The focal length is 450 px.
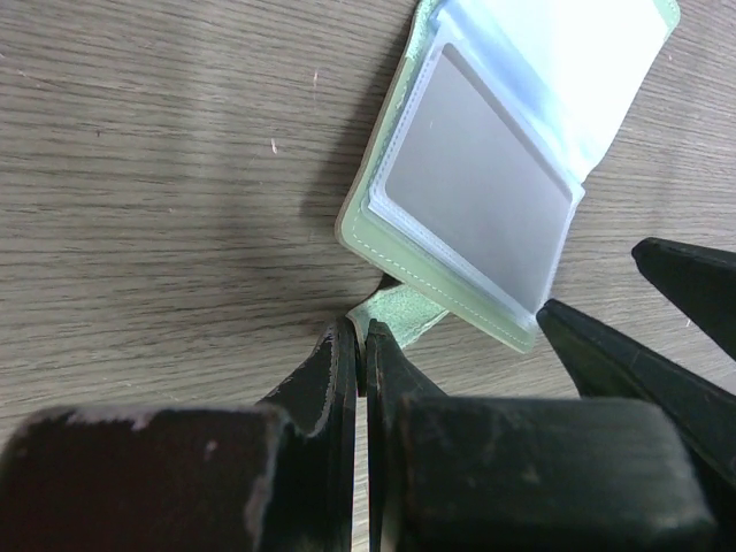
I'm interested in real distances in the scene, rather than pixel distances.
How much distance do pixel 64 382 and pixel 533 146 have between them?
16.9cm

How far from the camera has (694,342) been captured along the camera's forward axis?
29.3 cm

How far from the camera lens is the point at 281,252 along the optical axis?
13.6cm

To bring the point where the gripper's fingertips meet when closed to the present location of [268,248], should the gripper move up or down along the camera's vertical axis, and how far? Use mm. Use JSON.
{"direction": "up", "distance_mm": 27}

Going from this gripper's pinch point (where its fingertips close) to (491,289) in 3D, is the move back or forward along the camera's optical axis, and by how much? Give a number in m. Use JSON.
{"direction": "forward", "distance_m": 0.025}

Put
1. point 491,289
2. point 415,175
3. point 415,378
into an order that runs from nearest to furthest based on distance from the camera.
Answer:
point 415,378 → point 415,175 → point 491,289

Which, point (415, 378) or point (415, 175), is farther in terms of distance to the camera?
point (415, 175)

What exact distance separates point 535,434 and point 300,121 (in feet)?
0.379

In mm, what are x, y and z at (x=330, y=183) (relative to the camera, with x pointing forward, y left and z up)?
(138, 12, 29)

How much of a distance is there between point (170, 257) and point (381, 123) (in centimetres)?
7.1

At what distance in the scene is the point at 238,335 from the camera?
136 mm

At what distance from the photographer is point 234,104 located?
0.119 metres

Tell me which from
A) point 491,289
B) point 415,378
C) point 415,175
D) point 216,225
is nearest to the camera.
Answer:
point 415,378

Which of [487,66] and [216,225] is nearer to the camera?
[216,225]

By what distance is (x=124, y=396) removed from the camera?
0.408 ft

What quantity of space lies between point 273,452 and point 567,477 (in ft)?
0.070

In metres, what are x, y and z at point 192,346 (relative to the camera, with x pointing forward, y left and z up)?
(0.130, 0.051, -0.020)

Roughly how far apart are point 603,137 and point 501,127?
0.195ft

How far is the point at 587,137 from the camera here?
0.184 metres

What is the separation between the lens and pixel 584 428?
3.3cm

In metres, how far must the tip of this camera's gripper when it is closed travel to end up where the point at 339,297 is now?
0.014

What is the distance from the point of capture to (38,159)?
10.1 centimetres

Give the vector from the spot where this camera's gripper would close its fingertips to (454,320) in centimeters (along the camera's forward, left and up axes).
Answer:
(3.0, -3.7, 0.2)

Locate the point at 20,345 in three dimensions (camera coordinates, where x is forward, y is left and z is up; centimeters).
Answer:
(10.9, 8.5, -1.6)

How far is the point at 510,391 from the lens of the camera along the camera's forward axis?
0.687 ft

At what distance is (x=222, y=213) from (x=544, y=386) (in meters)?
0.176

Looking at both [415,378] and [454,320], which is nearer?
[415,378]
